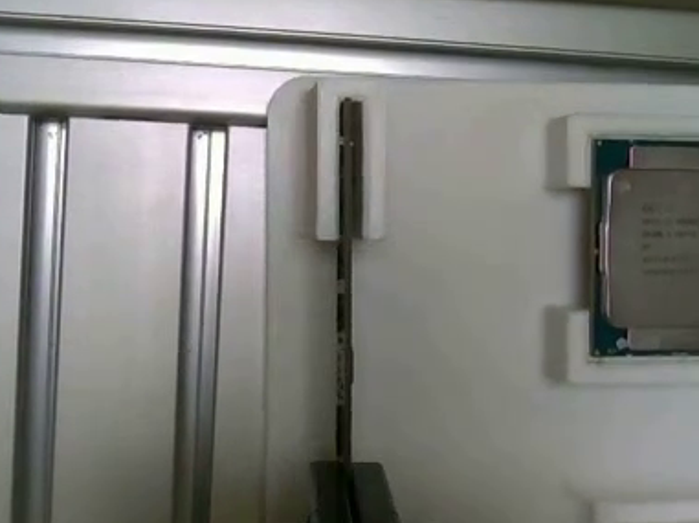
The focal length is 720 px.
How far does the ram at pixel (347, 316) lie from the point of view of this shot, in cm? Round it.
Approximately 17 cm
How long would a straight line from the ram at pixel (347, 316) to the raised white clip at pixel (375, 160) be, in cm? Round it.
Approximately 4 cm
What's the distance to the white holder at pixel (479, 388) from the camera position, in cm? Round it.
Approximately 18 cm
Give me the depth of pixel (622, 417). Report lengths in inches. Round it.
Approximately 7 in
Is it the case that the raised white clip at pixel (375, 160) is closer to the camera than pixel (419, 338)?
Yes
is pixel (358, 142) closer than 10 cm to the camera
No
